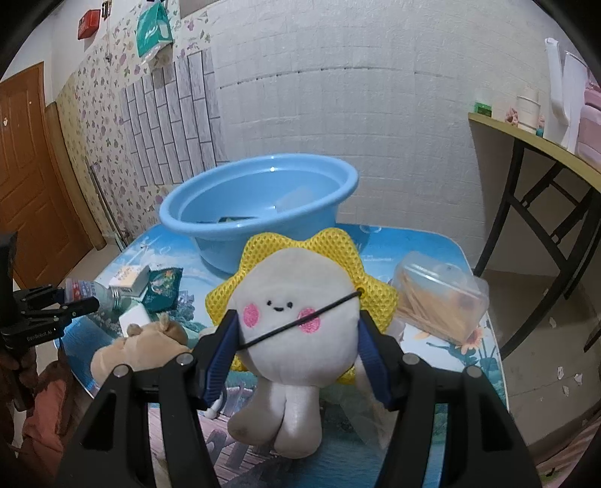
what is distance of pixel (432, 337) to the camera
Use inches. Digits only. 7.1
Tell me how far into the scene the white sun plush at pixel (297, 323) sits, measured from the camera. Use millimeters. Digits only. 105
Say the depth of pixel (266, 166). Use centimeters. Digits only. 38.0
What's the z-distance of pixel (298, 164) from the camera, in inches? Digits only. 14.4
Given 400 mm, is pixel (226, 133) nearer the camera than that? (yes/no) no
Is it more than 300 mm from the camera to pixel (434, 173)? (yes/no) yes
